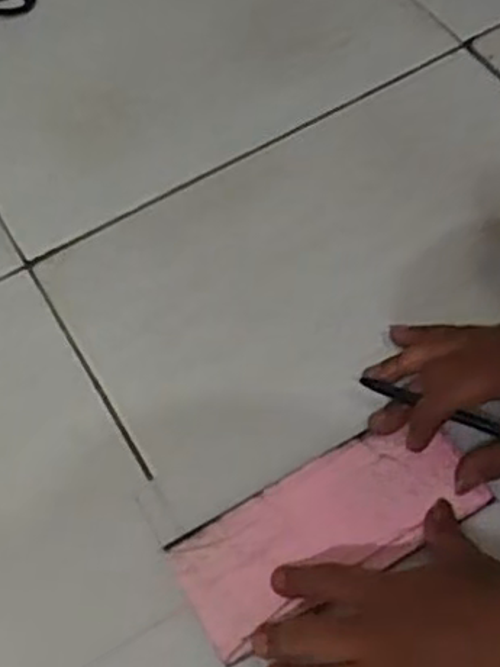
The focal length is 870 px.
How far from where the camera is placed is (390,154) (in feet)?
2.187

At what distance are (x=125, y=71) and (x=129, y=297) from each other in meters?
0.227

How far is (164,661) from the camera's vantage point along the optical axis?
488 millimetres

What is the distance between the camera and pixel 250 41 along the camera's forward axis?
2.402ft

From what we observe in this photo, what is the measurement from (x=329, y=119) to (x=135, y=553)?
0.368 meters

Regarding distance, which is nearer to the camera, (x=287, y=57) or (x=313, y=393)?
(x=313, y=393)

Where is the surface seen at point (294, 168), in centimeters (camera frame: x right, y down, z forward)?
(3.4, -12.5, 66.0)

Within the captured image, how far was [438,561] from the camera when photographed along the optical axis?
0.461 m

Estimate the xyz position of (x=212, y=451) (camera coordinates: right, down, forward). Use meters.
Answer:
(-0.024, 0.074, 0.553)

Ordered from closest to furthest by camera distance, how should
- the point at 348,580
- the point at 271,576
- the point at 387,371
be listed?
the point at 348,580, the point at 271,576, the point at 387,371

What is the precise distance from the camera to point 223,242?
2.063 feet

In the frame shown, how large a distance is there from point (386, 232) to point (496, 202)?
0.283 feet

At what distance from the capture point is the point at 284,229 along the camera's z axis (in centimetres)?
62.8

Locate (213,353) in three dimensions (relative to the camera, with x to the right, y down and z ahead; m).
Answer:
(-0.025, 0.013, 0.588)

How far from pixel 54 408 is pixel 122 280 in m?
0.104

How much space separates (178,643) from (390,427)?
0.179 m

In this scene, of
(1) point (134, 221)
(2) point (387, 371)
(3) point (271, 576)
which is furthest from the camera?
(1) point (134, 221)

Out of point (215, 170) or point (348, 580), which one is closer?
point (348, 580)

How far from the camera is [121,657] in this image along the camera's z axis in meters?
0.487

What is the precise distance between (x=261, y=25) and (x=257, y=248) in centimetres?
23.1

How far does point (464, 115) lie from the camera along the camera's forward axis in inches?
26.96

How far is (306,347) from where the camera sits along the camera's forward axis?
0.584 m

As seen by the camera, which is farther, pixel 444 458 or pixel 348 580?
pixel 444 458
